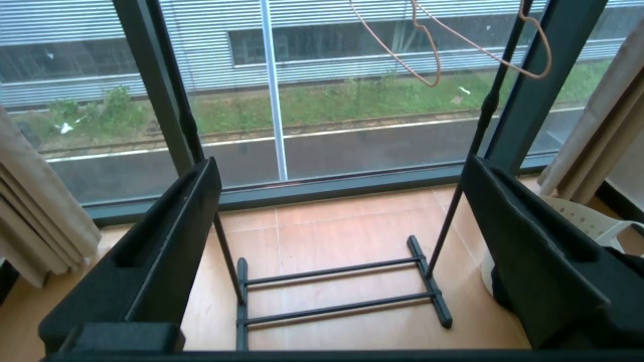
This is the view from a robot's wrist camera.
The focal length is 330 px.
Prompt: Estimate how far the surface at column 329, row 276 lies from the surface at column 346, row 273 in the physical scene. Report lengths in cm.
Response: My estimate is 6.9 cm.

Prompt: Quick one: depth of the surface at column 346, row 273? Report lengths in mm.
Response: Estimated at 1298 mm.

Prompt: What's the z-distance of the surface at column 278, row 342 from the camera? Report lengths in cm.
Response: About 112.4 cm.

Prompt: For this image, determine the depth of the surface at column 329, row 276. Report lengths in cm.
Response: That's 128.9 cm.

